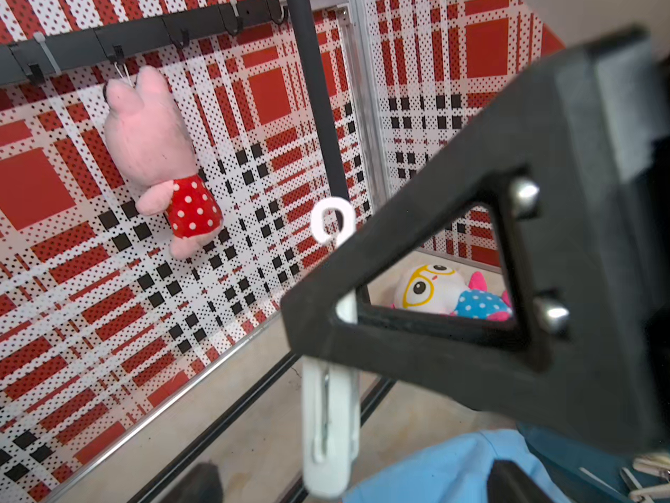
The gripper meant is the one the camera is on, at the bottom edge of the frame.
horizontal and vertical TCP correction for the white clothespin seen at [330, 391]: left by 6 mm and up by 19 mm
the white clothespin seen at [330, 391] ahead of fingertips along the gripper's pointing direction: 11 mm
